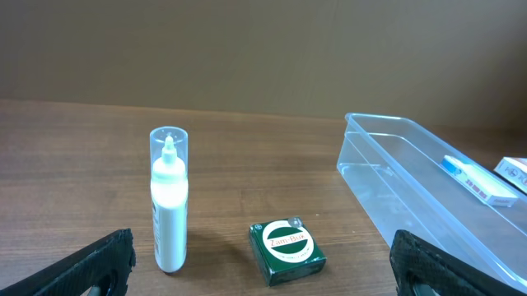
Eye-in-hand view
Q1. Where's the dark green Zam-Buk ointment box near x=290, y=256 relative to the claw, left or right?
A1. Right

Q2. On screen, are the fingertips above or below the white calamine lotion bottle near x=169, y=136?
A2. Below

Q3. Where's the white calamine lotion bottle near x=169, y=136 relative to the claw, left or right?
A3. Left

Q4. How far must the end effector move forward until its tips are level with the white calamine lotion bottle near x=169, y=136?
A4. About 12 centimetres

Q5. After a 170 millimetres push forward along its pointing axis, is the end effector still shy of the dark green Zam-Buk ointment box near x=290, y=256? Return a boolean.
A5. False

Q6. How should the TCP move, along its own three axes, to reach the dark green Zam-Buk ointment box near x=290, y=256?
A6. Right 3 centimetres, down 14 centimetres, forward 12 centimetres

